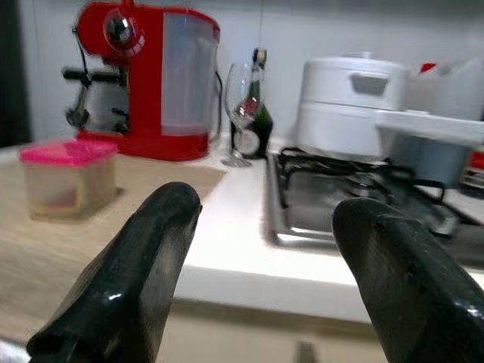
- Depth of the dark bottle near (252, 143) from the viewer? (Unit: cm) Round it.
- Approx. 68 cm.
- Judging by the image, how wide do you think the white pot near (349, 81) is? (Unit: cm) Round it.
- Approx. 8 cm.
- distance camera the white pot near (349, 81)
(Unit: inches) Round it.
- Approx. 20 in.
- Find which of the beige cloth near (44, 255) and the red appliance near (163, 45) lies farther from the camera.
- The red appliance.
